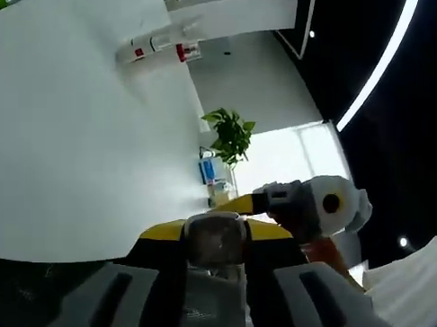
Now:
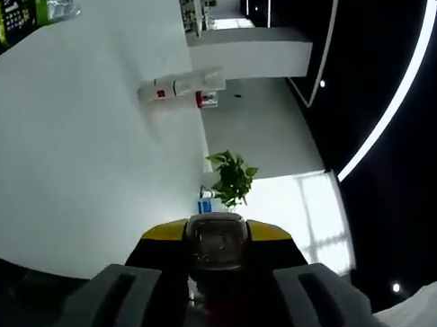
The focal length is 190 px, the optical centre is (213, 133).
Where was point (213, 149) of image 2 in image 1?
[207, 107]
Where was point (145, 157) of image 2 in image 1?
[132, 122]
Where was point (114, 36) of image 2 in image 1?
[81, 5]
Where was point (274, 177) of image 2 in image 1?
[272, 130]
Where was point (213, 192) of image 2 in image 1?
[213, 151]
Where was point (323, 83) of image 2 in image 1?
[312, 34]
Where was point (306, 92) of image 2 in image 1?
[296, 44]
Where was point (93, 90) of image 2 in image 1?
[64, 60]
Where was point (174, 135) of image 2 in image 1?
[163, 97]
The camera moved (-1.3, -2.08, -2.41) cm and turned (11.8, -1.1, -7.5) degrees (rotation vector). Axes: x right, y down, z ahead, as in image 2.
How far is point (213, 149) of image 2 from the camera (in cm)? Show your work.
Match in image 1: (207, 107)
Lens distortion: small
With the camera's turn undone = (207, 107) rotated by (-11.8, 1.1, 7.5) degrees = (212, 146)
Disparity in y = 146 − 149 = -3 px, too small to triangulate
Estimated depth ≈ 308.8 cm
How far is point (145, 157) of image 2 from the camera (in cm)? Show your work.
Match in image 1: (132, 122)
Lens distortion: too large to triangulate
Estimated depth ≈ 39.1 cm
